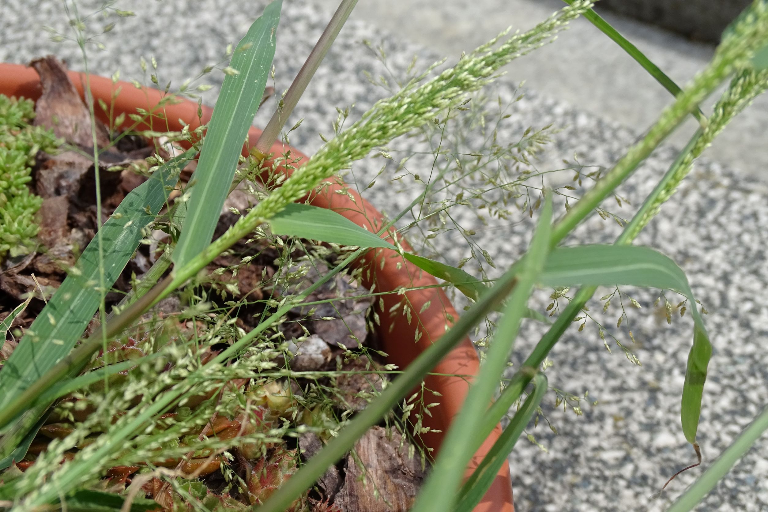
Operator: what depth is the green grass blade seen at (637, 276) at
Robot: 271mm
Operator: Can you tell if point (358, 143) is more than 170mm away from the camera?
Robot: Yep
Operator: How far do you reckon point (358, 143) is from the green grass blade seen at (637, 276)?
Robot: 104mm
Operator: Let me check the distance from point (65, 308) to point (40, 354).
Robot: 20mm
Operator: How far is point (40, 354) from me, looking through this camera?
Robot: 307mm
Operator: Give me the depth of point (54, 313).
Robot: 314mm
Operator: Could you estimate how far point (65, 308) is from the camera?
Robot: 315mm
